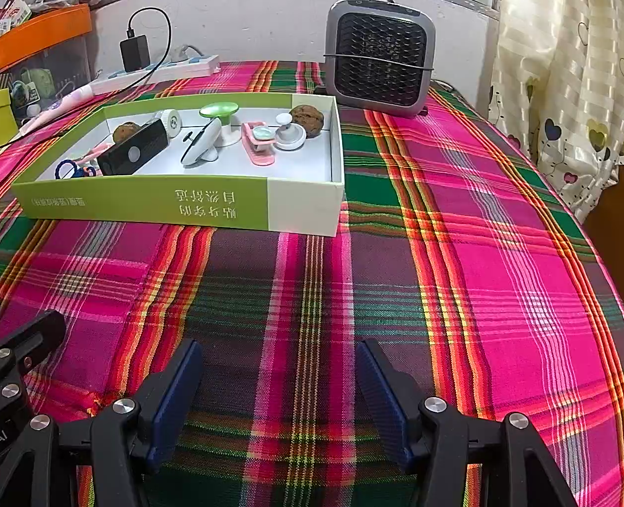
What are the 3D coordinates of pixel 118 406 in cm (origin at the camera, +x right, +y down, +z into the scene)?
(-5.2, 4.2, 6.3)

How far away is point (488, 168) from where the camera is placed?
0.263 meters

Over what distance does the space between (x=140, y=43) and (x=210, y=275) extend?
0.511 m

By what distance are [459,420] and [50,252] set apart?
0.232 meters

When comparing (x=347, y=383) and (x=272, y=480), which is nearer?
(x=272, y=480)

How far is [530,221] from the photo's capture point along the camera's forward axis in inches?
8.22

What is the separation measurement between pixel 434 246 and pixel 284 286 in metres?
0.095

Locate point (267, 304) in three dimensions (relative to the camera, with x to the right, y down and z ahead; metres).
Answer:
(-0.020, 0.023, 0.139)

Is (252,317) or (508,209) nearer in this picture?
(252,317)

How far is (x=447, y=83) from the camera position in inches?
20.91

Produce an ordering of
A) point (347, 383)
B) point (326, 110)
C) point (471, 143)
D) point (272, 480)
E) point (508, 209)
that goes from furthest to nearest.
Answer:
point (471, 143) → point (326, 110) → point (508, 209) → point (347, 383) → point (272, 480)

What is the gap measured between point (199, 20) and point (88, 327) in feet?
2.162

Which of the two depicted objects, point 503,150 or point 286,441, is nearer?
point 286,441

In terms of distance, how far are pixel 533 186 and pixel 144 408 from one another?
0.358 metres

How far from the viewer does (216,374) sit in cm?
11.3

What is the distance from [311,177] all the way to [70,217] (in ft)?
0.575

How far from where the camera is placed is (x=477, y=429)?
6.7 centimetres

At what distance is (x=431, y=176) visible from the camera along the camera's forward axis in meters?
0.230

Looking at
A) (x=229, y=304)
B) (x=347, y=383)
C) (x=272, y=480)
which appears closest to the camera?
(x=272, y=480)

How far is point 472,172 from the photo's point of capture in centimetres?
25.1

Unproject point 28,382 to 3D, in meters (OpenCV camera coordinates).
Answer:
(-0.137, 0.063, 0.090)

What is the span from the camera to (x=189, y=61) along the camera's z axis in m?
0.407

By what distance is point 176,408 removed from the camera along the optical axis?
78 mm
